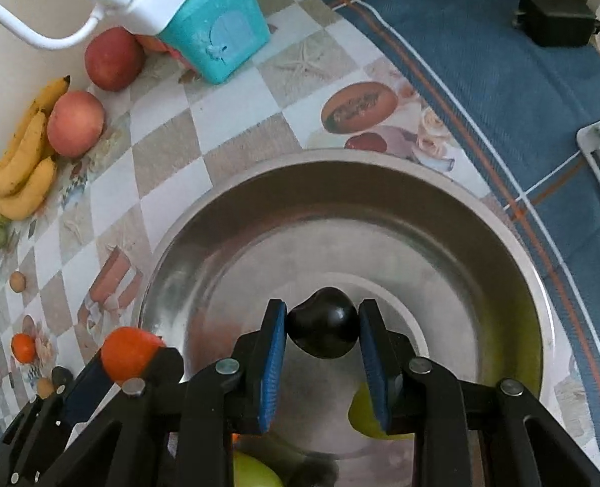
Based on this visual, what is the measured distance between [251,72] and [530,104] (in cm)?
21.8

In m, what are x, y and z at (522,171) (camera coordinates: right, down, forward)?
(0.136, -0.043, 0.150)

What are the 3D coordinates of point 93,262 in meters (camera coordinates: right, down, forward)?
(-0.188, 0.019, 0.235)

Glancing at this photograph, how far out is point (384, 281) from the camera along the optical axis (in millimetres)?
164

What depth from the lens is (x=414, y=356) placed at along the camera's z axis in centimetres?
8.2

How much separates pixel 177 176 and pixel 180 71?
0.412 ft

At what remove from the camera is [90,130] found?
0.821ft

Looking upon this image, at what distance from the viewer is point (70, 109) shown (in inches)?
8.90

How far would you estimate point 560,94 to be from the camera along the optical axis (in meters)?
0.146

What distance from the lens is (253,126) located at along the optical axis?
0.209 meters

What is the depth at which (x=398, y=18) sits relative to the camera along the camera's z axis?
0.196 m

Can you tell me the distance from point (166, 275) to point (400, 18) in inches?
10.35

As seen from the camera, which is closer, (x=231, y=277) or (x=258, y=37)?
(x=231, y=277)

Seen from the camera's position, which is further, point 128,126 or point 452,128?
point 128,126

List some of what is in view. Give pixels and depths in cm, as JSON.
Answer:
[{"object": "dark fruit", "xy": [323, 324], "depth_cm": 11.0}, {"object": "bowl", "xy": [512, 246], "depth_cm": 11.7}, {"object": "blue cloth", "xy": [496, 84], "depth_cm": 16.3}]

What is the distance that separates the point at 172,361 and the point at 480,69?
0.868 feet

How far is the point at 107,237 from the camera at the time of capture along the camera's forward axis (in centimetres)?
23.3

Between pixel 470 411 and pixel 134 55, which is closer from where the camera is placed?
pixel 470 411
